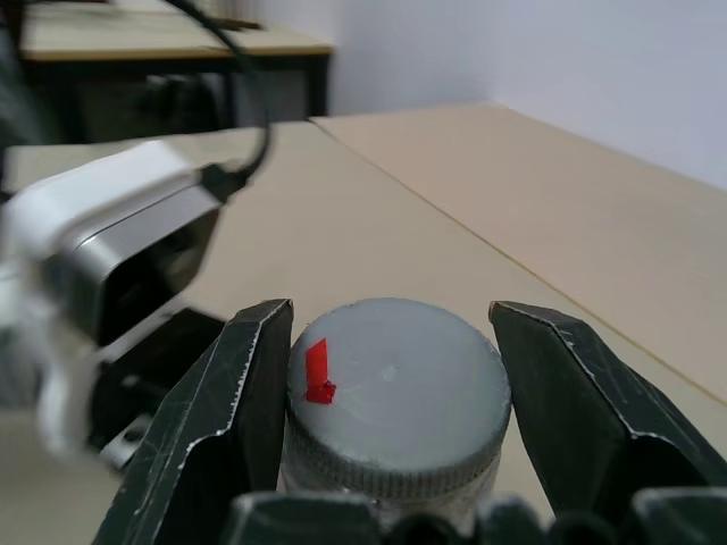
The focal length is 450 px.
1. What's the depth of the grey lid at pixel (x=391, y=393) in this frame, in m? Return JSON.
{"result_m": 0.083}
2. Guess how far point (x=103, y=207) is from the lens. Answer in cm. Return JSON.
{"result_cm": 10.7}
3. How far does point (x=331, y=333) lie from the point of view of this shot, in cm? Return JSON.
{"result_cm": 9.5}
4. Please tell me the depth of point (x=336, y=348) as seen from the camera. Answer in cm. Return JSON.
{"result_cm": 9.1}
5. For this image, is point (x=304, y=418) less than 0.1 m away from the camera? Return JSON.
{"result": true}
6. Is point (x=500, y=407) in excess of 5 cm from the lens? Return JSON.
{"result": true}
